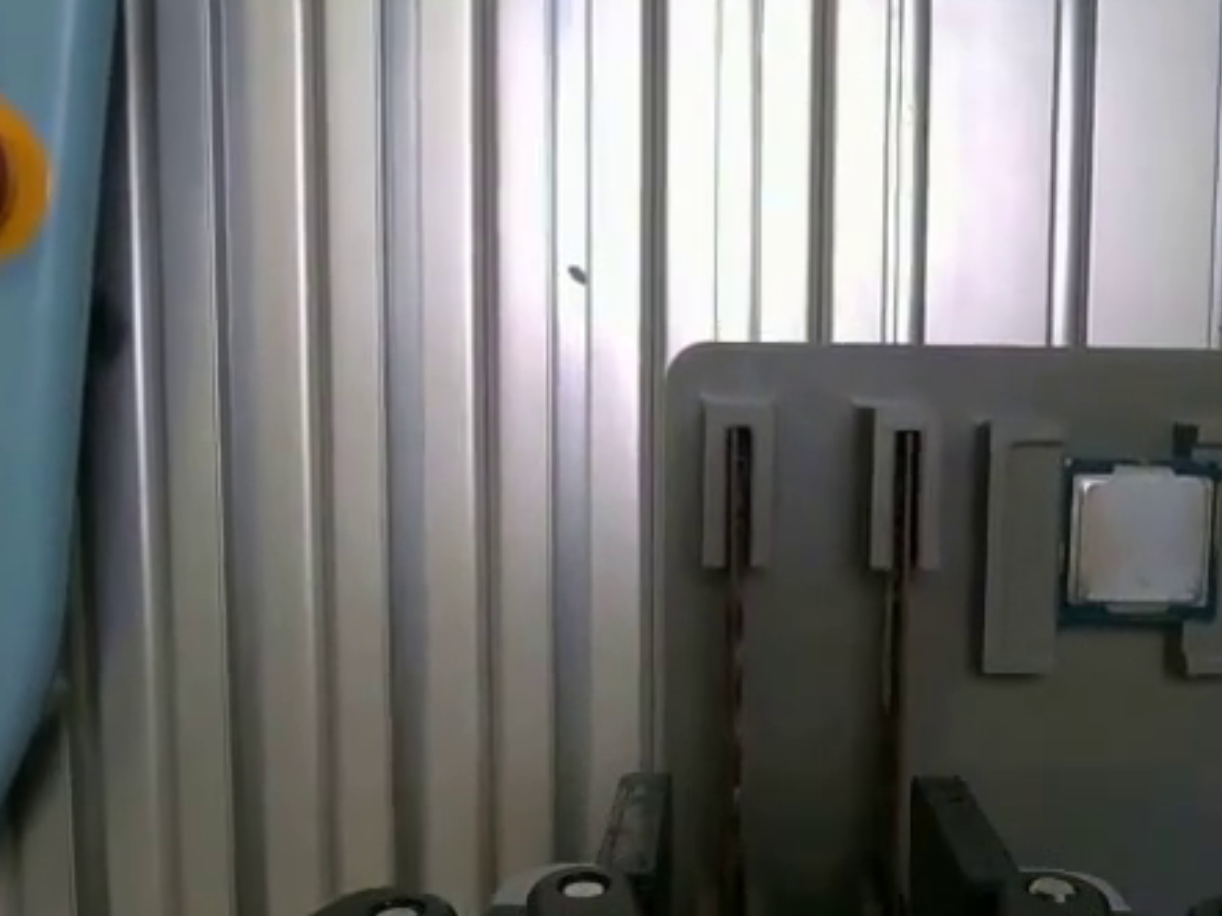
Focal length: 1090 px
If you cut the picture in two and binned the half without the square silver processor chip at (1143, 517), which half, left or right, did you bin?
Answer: Left.
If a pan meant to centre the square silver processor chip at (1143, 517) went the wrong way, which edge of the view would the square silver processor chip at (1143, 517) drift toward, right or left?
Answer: Right.
